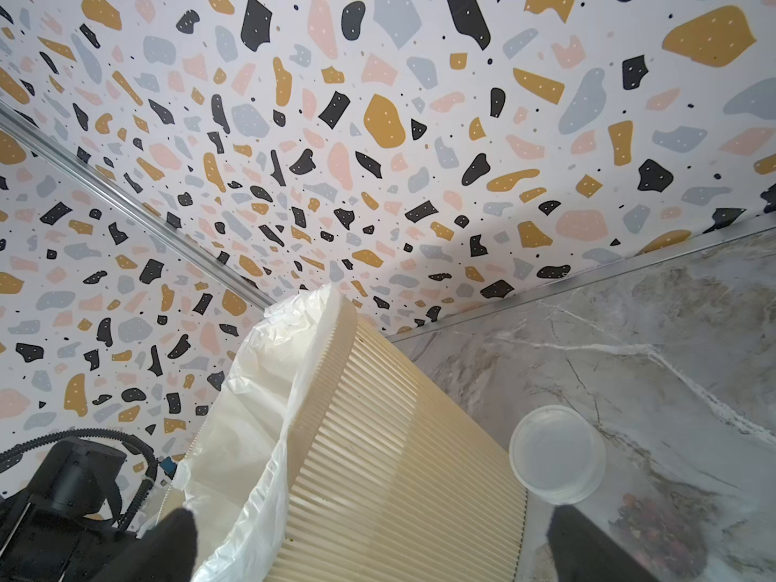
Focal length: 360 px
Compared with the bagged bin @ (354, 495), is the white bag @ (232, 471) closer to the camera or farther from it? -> farther
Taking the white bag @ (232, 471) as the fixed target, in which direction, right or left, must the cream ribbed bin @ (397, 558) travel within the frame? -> left
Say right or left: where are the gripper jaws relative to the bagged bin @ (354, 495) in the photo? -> right
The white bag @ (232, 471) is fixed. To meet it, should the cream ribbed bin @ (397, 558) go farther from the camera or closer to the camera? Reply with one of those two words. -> farther
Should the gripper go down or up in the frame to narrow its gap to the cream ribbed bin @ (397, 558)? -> down
